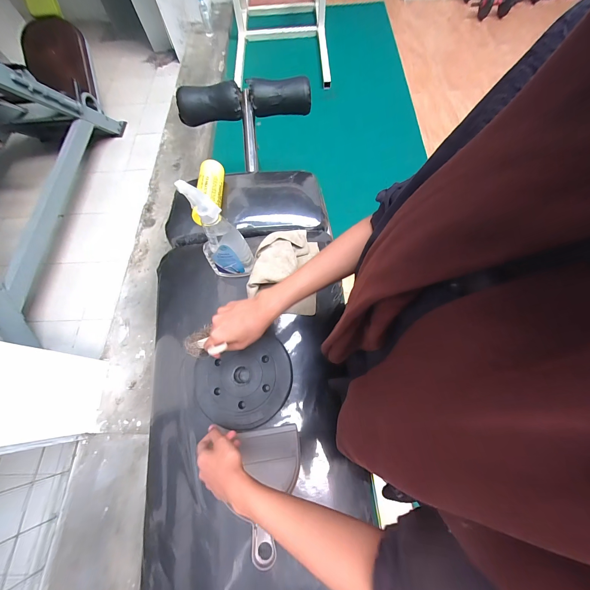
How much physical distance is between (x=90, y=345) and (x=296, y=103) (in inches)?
61.68

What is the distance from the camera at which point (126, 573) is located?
36.97 inches

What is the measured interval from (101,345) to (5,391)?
504mm

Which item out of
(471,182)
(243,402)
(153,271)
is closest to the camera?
(471,182)

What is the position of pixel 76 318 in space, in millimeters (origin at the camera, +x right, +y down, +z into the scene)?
(-1305, 142, 1594)

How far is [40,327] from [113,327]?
0.633m

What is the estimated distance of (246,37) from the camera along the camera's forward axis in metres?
1.842

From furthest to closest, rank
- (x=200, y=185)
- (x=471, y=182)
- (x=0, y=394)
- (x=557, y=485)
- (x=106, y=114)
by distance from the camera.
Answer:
(x=106, y=114) > (x=0, y=394) > (x=200, y=185) > (x=471, y=182) > (x=557, y=485)

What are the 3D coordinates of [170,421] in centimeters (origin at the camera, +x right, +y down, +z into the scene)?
(-26.5, 26.9, 56.6)

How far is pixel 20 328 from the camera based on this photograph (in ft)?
4.505

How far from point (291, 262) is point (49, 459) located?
4.399 ft

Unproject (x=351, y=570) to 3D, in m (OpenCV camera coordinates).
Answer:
(0.048, 0.238, 0.230)

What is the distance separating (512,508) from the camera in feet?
0.403

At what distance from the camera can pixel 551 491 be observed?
110mm

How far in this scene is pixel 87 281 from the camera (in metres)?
1.640

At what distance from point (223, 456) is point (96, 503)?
1.097 meters

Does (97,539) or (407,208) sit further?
(97,539)

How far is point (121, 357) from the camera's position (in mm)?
1182

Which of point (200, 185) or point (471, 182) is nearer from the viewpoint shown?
point (471, 182)

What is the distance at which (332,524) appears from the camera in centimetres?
26.6

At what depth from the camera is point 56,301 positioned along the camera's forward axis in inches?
60.77

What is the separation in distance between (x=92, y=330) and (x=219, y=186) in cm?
129.3

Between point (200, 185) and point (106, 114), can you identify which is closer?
point (200, 185)
